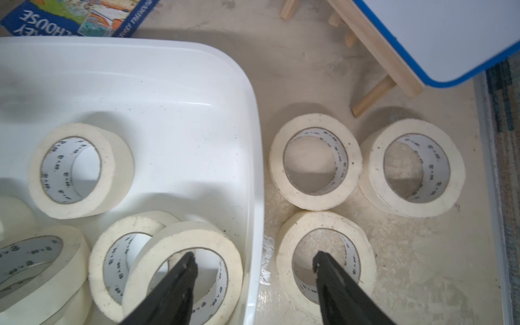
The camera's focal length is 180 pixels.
(1) If the image were rotated 180 degrees, which side of the cream masking-tape roll at <322, 126> would the art tape roll at <436, 195> be on, left or right? Return JSON.
Solution: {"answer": "left"}
(2) If a vertical line is drawn on the image halfway between the cream masking-tape roll at <322, 126> and the art tape roll at <436, 195>, is the art tape roll at <436, 195> to its right or left? Return JSON.
Solution: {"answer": "right"}
(3) If the picture loses rows of pixels from its bottom, does the art tape roll at <436, 195> outlast the cream masking-tape roll at <322, 126>? Return JSON.
Solution: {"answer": "no"}
